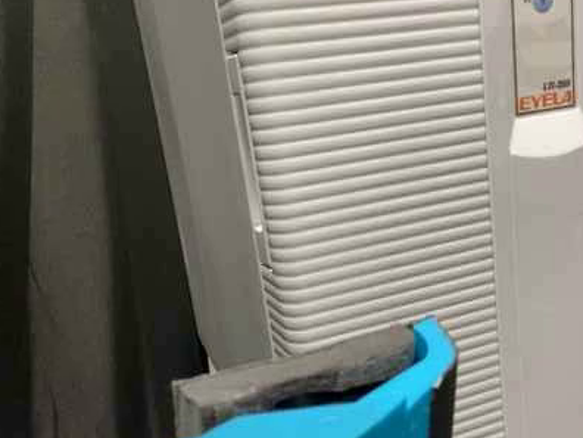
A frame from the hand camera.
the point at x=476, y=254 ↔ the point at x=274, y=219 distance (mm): 111
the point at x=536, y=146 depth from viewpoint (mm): 345
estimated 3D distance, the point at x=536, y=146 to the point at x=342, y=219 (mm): 115
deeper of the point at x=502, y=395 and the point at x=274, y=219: point at x=502, y=395
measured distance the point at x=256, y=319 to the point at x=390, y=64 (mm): 146
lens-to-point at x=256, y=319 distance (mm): 350
